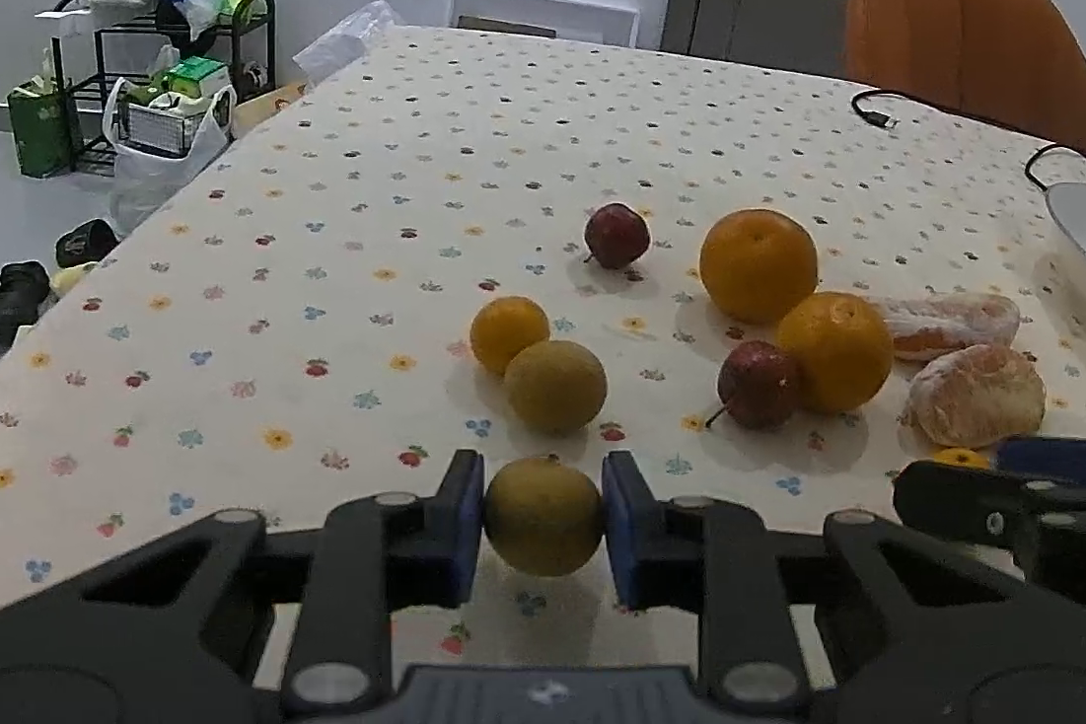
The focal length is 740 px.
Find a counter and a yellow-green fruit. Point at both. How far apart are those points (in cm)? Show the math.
Counter: at (359, 189), depth ≈ 31.0 cm
Yellow-green fruit: at (543, 517), depth ≈ 13.1 cm
Difference across the image ≈ 11.9 cm
Depth difference = 31.0 - 13.1 = 17.9 cm
Distance = √(difference across the image² + depth difference²) = √(11.9² + 17.9²) = 21.5 cm
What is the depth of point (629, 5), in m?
1.664
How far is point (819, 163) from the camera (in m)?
0.409
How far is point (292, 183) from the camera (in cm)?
30.8
